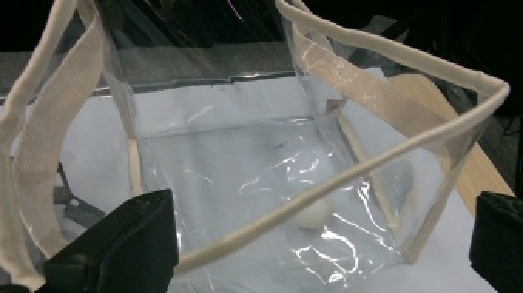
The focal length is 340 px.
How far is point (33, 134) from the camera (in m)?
0.19
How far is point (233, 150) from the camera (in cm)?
37.4
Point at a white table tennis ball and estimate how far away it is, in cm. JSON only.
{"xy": [313, 218], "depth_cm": 34.4}
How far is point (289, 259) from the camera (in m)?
0.32
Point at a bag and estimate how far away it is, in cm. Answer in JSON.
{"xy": [306, 154], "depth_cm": 38.6}
